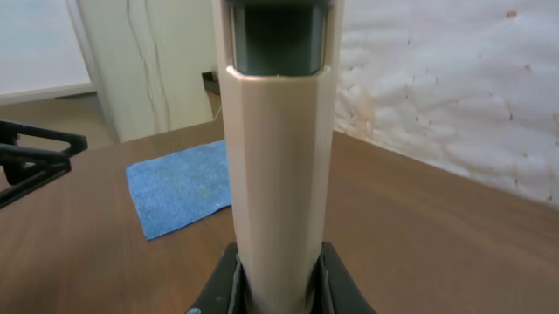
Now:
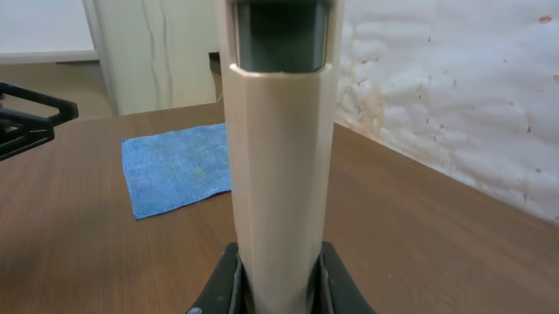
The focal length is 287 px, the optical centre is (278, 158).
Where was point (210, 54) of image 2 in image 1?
[204, 74]
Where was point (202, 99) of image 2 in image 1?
[199, 119]
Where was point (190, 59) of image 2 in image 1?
[184, 82]
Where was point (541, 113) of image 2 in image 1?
[519, 101]
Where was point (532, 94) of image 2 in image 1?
[508, 84]
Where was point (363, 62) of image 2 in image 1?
[350, 68]
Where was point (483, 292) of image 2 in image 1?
[482, 275]
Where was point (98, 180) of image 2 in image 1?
[107, 207]
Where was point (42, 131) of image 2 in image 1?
[61, 164]
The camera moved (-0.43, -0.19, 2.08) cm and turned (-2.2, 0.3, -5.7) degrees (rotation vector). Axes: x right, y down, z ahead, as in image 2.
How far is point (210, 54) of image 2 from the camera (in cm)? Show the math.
Match in image 1: (204, 74)
Lens distortion: small
Without the rotation = (204, 74) rotated by (2.2, -0.3, 5.7) degrees = (211, 55)
Shift in x = 211 − 210 = 1 px, too small to triangulate
Depth by eye ≈ 159.1 cm
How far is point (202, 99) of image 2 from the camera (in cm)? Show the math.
Match in image 1: (199, 119)
Lens distortion: small
Without the rotation = (199, 119) rotated by (2.2, -0.3, 5.7) degrees = (202, 100)
Shift in y = 100 − 99 = 1 px, too small to triangulate
Depth by eye ≈ 165.7 cm
